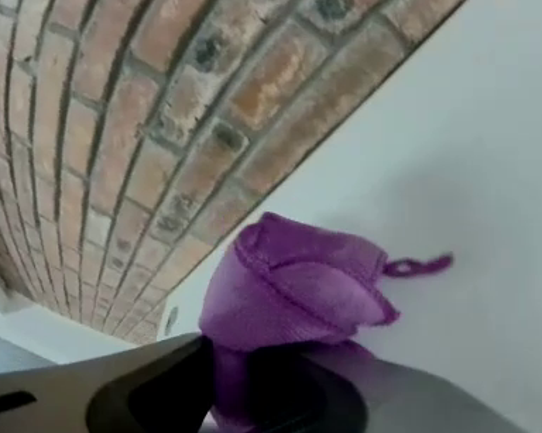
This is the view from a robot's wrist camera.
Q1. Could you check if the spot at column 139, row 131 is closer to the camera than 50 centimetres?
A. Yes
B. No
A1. A

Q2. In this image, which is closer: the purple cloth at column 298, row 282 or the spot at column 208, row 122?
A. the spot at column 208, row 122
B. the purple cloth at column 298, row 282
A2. B

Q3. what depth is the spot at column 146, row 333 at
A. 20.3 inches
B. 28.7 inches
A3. B

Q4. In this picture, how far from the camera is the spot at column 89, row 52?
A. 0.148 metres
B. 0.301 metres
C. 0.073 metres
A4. A

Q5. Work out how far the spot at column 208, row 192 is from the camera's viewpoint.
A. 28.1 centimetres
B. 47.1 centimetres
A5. A

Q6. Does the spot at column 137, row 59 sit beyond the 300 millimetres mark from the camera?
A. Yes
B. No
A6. B

